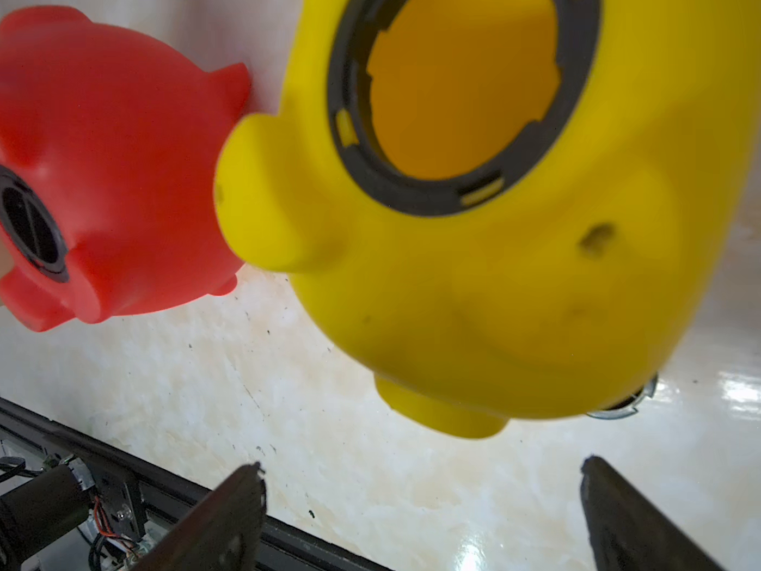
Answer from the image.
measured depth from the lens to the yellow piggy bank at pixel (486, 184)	5.8 centimeters
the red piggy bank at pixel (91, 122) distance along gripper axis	7.0 centimeters
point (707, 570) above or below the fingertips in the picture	Below
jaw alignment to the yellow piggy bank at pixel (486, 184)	Right: 1.0 centimeters, up: 7.4 centimeters
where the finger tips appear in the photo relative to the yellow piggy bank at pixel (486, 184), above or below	Below
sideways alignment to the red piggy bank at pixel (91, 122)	Left: 11.4 centimeters
